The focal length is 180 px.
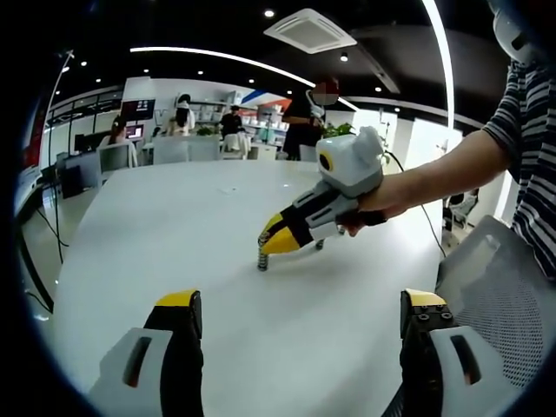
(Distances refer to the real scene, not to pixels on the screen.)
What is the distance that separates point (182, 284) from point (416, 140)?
4962mm

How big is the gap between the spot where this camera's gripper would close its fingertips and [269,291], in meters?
0.114

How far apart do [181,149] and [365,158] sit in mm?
1147

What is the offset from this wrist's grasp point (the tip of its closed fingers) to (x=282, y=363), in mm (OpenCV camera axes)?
(-13, 81, 13)

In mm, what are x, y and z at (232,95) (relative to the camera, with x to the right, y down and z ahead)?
(-1682, -3269, 4099)

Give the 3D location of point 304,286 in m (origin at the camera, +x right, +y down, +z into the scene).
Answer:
(0.015, 0.098, 0.235)

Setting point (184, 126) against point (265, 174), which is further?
point (184, 126)

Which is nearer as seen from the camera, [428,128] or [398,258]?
[398,258]

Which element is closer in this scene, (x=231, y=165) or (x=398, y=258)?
(x=398, y=258)

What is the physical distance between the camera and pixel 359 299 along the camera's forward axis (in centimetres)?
22.2

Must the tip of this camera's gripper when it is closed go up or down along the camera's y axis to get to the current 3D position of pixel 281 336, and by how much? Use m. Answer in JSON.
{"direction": "down", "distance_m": 0.068}

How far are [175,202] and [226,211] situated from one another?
0.486ft

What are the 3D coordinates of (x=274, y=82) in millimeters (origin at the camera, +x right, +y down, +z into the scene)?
(-537, -3653, 4134)

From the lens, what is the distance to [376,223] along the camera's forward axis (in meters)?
0.250

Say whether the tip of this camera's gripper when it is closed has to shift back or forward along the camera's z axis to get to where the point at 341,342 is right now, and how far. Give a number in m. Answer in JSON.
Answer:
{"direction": "forward", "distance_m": 0.042}

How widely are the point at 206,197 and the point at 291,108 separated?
1330 mm

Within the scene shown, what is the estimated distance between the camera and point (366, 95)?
3608mm

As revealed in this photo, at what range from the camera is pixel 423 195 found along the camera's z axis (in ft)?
0.678

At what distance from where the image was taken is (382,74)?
8.063ft

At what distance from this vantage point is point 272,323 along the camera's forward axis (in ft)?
0.566

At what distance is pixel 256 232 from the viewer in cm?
34.6

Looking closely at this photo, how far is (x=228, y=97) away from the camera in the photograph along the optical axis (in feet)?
13.354

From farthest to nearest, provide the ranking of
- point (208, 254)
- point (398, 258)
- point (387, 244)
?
1. point (387, 244)
2. point (398, 258)
3. point (208, 254)

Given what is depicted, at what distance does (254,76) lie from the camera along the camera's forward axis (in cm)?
386.1

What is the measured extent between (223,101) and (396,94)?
14.484 feet

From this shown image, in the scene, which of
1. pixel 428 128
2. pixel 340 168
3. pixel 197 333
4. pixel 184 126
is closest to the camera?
pixel 197 333

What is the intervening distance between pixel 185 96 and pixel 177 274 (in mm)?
2440
